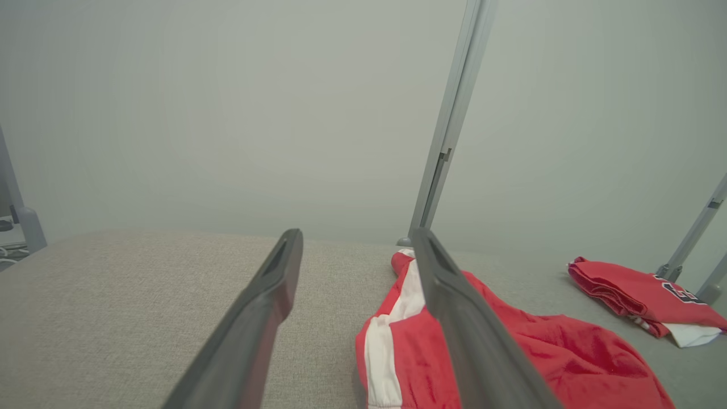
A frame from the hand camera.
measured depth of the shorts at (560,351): 22 cm
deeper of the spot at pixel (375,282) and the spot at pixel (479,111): The spot at pixel (479,111)
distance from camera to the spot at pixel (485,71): 64 cm
